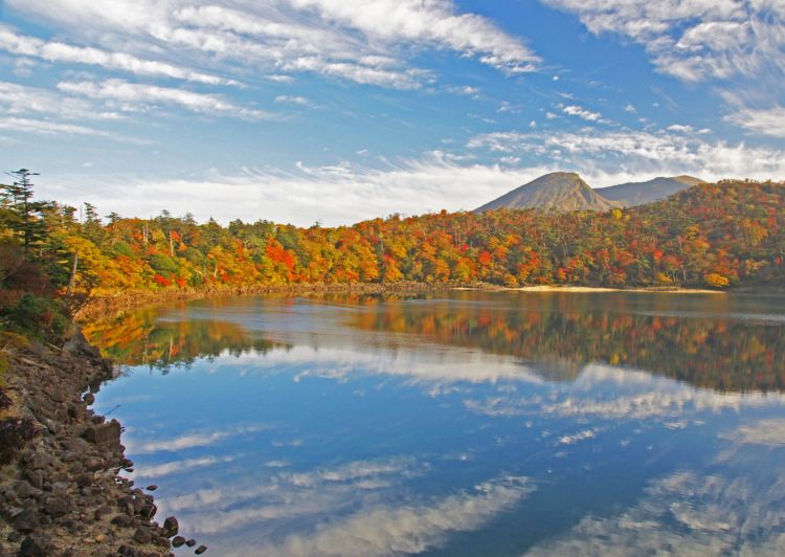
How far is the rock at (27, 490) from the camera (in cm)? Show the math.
Opposite edges: (14, 490), (40, 490)
True size ≈ 34.2 cm
Apparent size = 40 - 14 = 26 px
Focal length ≈ 570 px
Distance = focal length · true size / apparent size = 570 · 34.2 / 26 = 749.8 cm
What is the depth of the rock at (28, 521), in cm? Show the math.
Opposite edges: (14, 520), (39, 520)
True size ≈ 29.1 cm
Apparent size = 39 - 14 = 25 px
Distance = focal length · true size / apparent size = 570 · 29.1 / 25 = 663.5 cm
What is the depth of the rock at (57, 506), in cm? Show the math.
Opposite edges: (43, 506), (72, 506)
True size ≈ 36.4 cm
Apparent size = 72 - 43 = 29 px
Distance = focal length · true size / apparent size = 570 · 36.4 / 29 = 715.4 cm
